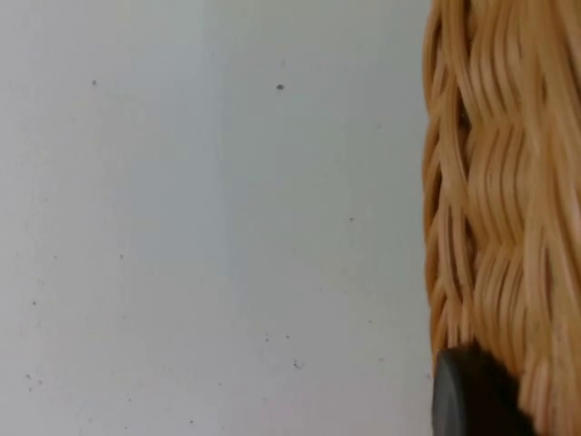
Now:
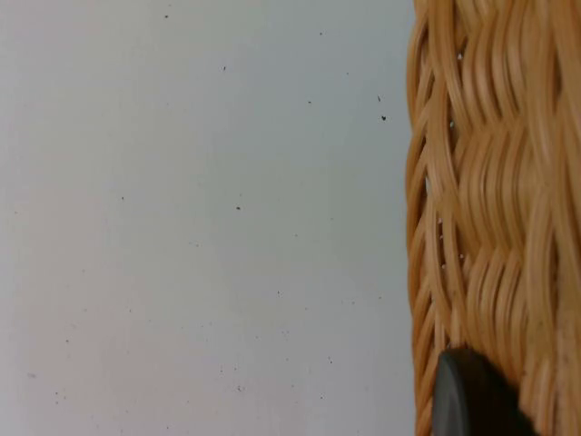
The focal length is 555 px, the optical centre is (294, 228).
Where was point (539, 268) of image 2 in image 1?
moved
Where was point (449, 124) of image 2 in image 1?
moved
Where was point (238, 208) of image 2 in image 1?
[274, 88]
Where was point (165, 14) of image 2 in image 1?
out of view
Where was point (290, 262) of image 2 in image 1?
[365, 169]
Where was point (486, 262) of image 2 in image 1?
moved
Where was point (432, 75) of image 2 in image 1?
moved
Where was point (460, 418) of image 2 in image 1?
on the gripper
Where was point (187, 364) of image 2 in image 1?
[211, 332]
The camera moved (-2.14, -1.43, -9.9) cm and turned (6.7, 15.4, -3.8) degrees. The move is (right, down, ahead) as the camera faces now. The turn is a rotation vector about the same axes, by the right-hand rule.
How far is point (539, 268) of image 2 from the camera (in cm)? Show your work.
Match in image 1: it moved, so can't triangulate
Estimated depth ≈ 8.9 cm
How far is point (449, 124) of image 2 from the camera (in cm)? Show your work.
Match in image 1: it moved, so can't triangulate
Estimated depth ≈ 11.5 cm
